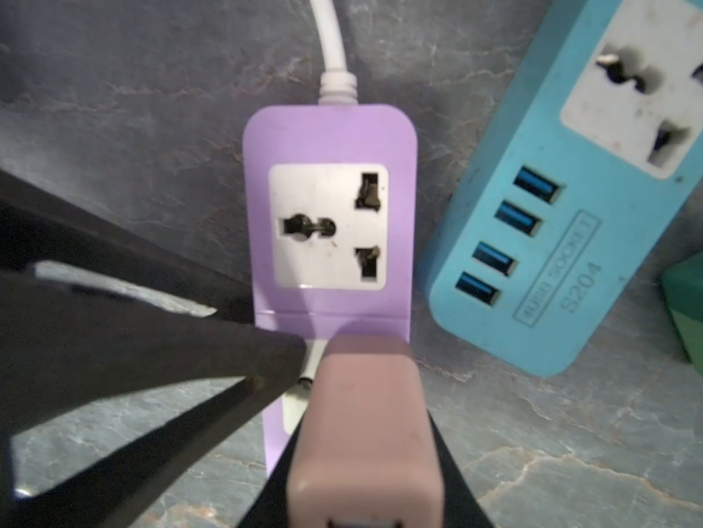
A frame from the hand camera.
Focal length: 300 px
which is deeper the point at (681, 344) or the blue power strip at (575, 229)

The farther one is the point at (681, 344).

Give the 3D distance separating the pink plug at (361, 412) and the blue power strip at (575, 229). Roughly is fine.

My estimate is 3 inches.

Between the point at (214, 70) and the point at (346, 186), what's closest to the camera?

Pretty sure it's the point at (346, 186).

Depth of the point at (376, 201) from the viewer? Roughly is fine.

It's 3 inches away.

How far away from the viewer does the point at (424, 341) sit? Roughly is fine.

It's roughly 5 inches from the lens.

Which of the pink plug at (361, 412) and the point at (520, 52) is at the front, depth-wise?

Closer: the pink plug at (361, 412)

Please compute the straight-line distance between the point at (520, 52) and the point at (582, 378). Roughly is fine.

I'd say 5 inches.

